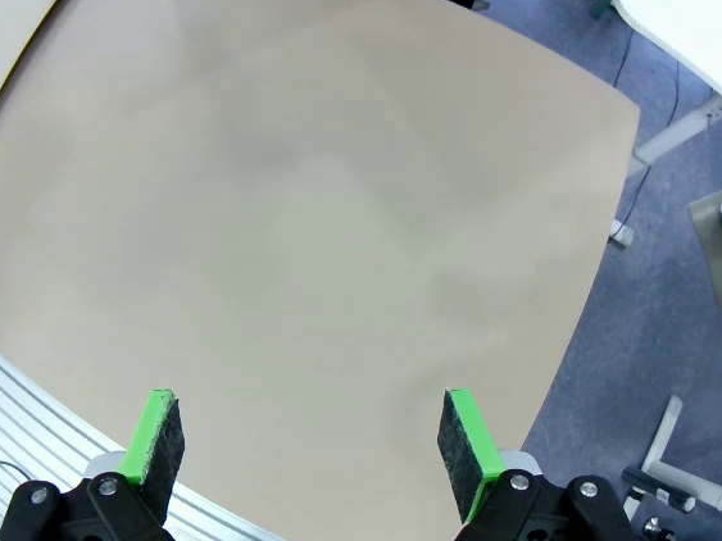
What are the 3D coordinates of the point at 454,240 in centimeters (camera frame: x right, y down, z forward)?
(8.9, -2.9, 43.7)

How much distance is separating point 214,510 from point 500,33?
0.690 meters

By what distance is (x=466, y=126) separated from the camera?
1.484 feet

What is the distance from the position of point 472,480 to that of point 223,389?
0.352 m

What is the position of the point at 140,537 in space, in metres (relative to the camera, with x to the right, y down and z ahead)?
(-0.042, 0.052, 0.072)

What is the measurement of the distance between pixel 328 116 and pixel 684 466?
1.644m

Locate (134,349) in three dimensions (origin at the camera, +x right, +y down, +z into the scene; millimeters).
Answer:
(-224, 77, 417)

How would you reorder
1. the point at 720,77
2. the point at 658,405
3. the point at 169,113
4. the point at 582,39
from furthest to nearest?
the point at 582,39, the point at 658,405, the point at 720,77, the point at 169,113

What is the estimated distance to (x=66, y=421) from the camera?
541 millimetres

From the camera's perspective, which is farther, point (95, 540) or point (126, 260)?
point (126, 260)

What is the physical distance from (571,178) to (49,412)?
2.429ft

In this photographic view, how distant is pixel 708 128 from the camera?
1.418 metres

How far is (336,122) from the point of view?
1.474ft

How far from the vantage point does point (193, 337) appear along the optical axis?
420mm

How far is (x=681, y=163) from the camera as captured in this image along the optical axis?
1.392 metres

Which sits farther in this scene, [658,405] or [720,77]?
[658,405]

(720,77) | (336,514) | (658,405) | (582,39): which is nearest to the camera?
(336,514)

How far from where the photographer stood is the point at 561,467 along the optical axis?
1.246 meters

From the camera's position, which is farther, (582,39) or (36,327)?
(582,39)

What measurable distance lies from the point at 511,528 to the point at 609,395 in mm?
1453

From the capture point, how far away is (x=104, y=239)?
0.429 metres

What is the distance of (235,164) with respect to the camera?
44.1 cm

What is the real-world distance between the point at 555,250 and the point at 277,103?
0.318 metres
